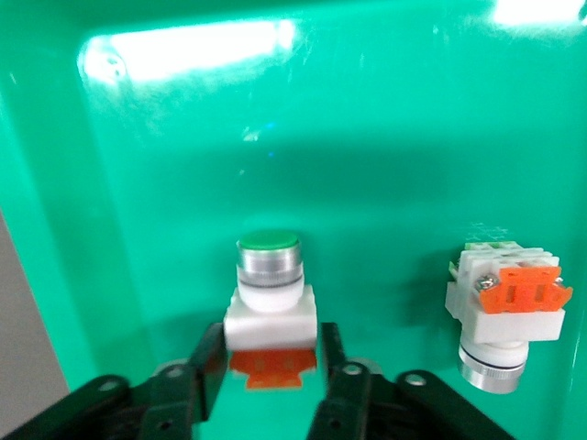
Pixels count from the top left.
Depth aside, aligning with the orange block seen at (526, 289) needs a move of 0.103 m right and 0.038 m up.
